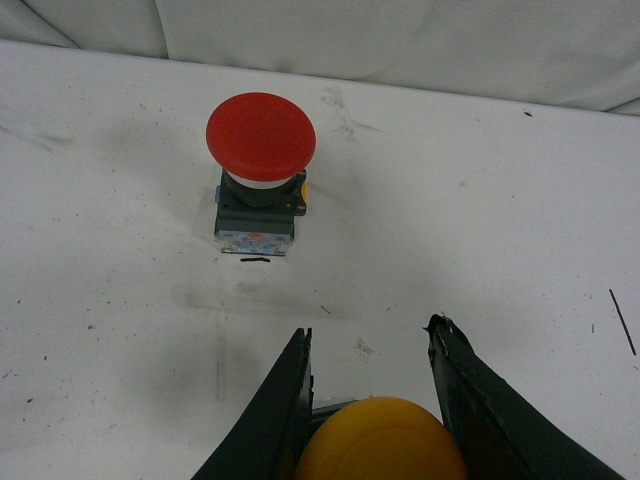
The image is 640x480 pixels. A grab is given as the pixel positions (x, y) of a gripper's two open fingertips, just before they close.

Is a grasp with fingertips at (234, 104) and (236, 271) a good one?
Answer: Yes

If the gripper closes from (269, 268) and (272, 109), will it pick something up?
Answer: Yes

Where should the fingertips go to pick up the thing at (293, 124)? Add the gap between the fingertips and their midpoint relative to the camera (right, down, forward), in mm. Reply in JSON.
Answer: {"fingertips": [[181, 171], [329, 187]], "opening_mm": 61, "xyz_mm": [-26, -27, 165]}

